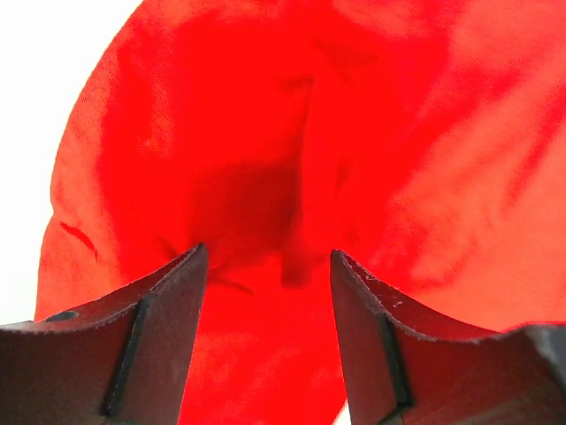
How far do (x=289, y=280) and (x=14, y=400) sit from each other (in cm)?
14.1

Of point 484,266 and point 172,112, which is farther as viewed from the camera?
point 484,266

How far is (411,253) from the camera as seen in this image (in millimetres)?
199

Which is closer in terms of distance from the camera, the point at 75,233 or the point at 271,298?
the point at 75,233

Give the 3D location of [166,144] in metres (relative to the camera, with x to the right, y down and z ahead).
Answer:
(-0.047, -0.028, 0.141)

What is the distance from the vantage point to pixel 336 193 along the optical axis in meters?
0.17

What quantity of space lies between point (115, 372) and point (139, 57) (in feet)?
0.36

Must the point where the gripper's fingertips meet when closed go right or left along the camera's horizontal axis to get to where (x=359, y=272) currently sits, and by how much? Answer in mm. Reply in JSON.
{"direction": "right", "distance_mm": 31}

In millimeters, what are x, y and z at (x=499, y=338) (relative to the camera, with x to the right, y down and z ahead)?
(25, 14, 39)

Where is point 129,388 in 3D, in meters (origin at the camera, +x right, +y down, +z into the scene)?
(-0.034, 0.039, 0.077)

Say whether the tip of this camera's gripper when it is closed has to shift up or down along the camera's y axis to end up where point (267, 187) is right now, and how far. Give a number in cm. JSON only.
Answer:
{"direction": "up", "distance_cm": 3.0}

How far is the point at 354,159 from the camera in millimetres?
167

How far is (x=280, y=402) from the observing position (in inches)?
8.20

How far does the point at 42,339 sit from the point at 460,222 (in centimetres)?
20.3

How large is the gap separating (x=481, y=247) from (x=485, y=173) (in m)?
0.05

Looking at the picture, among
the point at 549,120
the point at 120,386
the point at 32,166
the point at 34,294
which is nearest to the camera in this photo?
the point at 120,386

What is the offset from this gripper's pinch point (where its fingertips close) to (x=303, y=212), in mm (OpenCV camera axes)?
(16, -19, 16)

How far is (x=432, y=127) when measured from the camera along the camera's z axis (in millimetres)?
171

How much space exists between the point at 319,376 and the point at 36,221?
0.556 ft

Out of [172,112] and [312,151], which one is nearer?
[172,112]

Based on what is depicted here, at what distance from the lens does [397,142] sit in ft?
0.55

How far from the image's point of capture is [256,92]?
0.14 meters

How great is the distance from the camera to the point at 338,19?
0.14 metres

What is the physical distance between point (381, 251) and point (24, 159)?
0.564 ft

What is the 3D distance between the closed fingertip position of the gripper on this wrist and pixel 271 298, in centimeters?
4.8

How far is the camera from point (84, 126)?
5.21 inches

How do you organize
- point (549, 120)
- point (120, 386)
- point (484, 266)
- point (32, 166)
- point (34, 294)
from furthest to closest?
1. point (484, 266)
2. point (549, 120)
3. point (34, 294)
4. point (32, 166)
5. point (120, 386)
